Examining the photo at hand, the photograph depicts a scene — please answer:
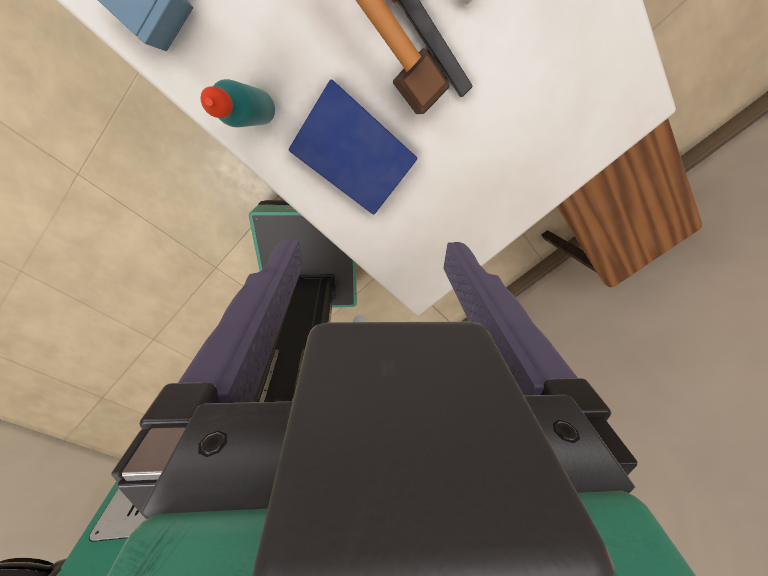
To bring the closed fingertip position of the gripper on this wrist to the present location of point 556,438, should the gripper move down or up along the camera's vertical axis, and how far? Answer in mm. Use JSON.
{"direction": "down", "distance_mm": 48}

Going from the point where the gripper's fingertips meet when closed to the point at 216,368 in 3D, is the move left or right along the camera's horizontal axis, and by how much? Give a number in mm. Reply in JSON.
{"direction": "left", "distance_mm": 40}

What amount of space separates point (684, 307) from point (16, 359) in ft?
10.100

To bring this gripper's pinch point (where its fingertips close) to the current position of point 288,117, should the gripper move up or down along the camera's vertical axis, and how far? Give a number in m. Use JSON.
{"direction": "up", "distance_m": 0.290}

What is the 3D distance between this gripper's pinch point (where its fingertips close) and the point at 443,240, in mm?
549

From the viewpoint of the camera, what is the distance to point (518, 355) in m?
0.092

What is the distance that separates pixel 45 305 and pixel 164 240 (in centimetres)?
72.6

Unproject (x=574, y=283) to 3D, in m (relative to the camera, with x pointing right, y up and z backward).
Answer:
(0.902, 0.021, -1.405)

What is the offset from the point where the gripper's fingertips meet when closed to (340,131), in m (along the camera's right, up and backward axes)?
(-0.073, 0.262, -0.365)

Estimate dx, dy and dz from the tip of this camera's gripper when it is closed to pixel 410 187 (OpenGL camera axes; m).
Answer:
(0.061, 0.192, -0.454)

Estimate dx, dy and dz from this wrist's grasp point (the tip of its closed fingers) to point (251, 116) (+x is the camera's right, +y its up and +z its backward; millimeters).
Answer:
(-178, 219, -244)

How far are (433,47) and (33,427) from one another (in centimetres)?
291.2

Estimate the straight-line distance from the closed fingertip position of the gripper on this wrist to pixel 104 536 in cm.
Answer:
44.7

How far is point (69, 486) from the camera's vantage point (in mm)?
1809

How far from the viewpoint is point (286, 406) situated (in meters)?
0.061

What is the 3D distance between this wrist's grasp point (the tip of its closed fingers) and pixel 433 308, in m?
1.564

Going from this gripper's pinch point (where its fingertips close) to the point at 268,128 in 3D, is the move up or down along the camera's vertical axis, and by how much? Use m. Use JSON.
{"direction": "up", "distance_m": 0.273}

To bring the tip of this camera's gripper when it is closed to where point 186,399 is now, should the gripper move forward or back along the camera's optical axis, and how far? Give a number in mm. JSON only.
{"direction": "back", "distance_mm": 98}

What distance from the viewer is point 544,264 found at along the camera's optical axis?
5.182 feet

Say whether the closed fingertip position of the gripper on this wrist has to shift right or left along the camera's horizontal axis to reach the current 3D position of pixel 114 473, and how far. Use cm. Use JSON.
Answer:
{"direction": "left", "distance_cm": 4.6}
